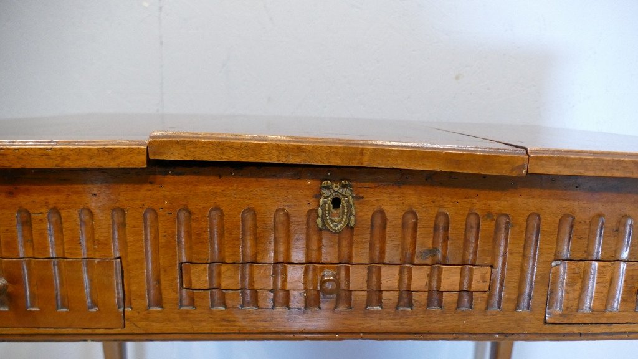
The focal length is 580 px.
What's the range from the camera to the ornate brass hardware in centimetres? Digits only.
62.1
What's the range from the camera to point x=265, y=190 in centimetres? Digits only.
60.8
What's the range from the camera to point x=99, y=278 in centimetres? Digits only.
61.8
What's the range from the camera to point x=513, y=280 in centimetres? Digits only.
64.0
